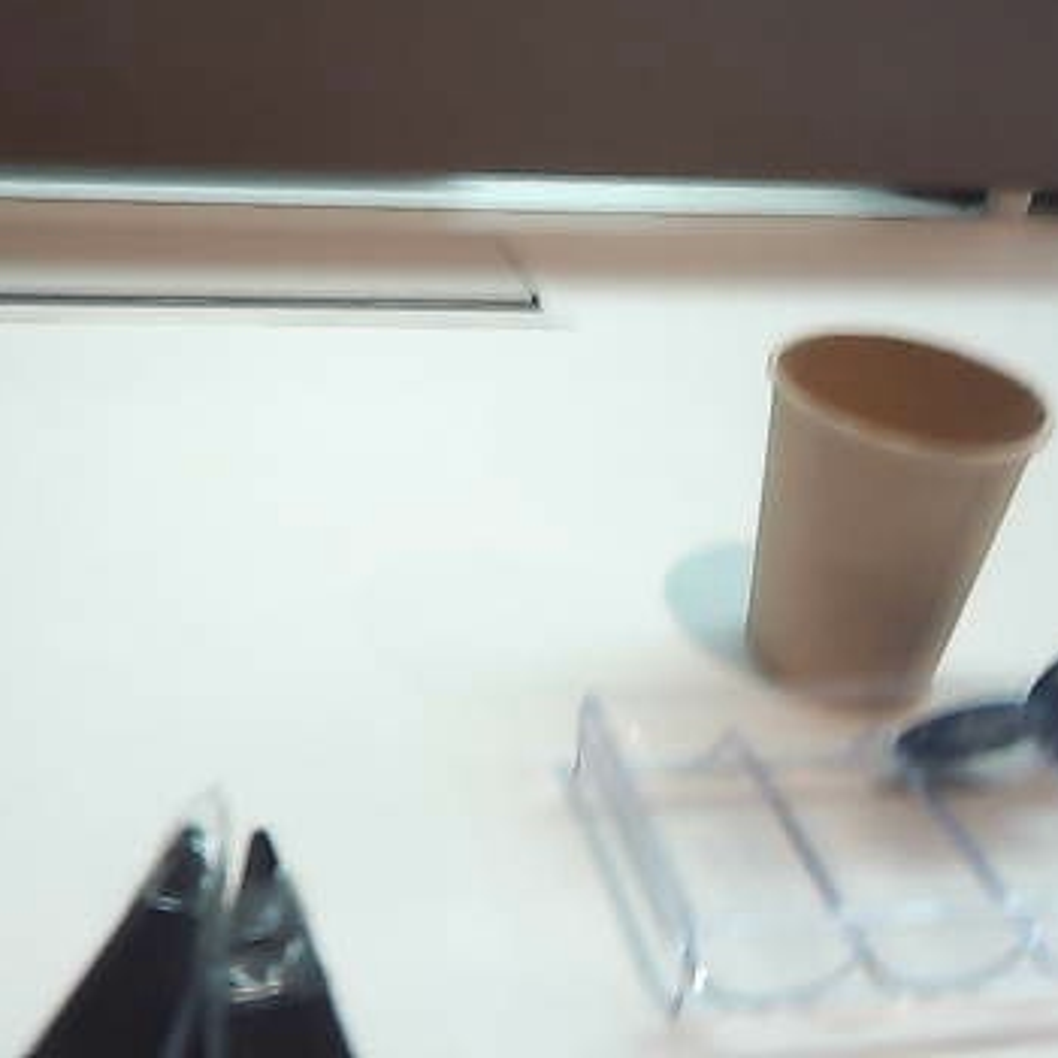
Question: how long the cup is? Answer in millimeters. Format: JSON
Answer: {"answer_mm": 109}

